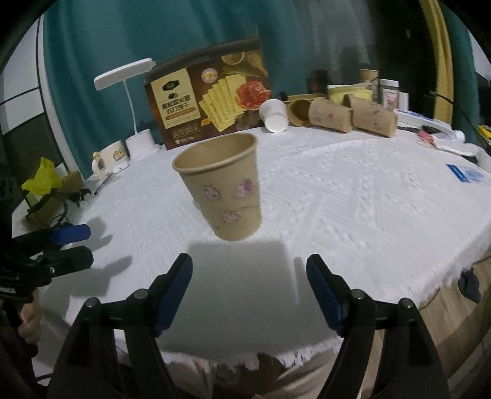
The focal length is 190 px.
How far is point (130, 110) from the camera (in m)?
0.52
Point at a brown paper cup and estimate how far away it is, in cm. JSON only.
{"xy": [217, 169], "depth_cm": 13.1}
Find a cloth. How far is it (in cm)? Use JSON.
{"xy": [391, 220], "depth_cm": 15.2}
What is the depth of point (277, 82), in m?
0.51
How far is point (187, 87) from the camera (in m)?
0.41
